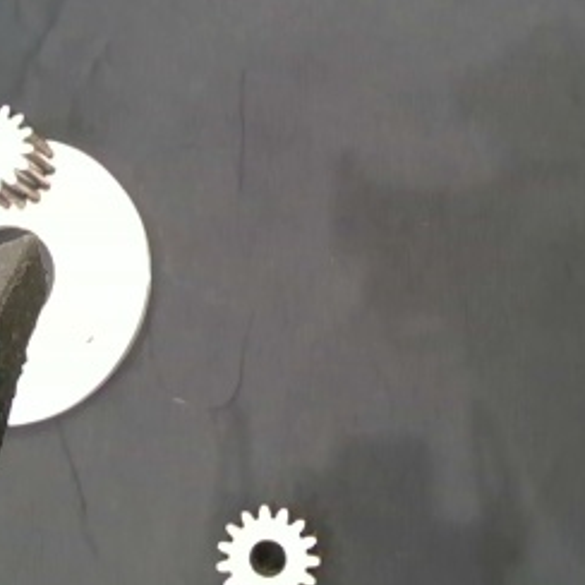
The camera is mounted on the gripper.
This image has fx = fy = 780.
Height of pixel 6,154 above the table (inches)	1.4
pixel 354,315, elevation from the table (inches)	0.0
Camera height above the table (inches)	13.8
